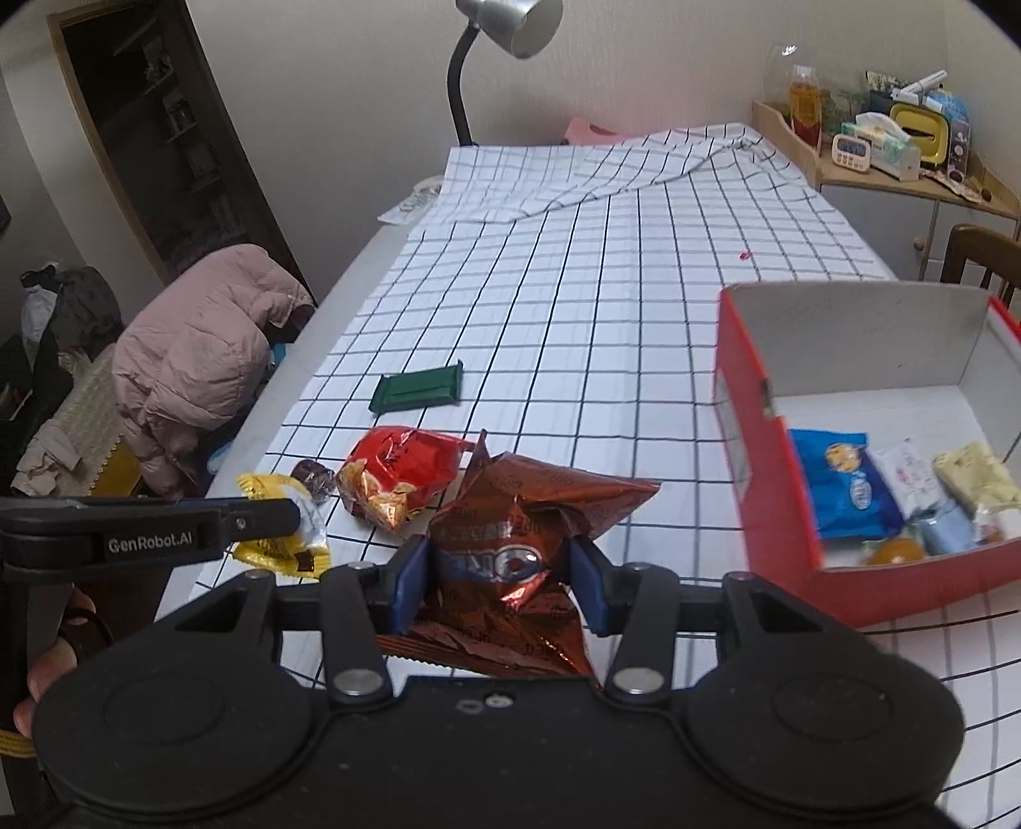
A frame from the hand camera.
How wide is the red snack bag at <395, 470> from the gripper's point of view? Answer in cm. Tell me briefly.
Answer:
The red snack bag at <395, 470> is roughly 7.0 centimetres across.
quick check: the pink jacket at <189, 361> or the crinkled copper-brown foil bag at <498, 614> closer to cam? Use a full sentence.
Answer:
Between the pink jacket at <189, 361> and the crinkled copper-brown foil bag at <498, 614>, the one closer to the camera is the crinkled copper-brown foil bag.
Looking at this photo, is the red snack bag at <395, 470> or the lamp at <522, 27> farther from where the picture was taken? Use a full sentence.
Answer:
Of the red snack bag at <395, 470> and the lamp at <522, 27>, the one sitting further away is the lamp.
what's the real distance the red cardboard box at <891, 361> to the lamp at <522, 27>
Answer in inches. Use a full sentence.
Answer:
The estimated distance from the lamp at <522, 27> to the red cardboard box at <891, 361> is 27.3 inches.
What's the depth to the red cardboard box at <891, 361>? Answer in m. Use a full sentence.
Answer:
The distance between the lens and the red cardboard box at <891, 361> is 0.302 metres.
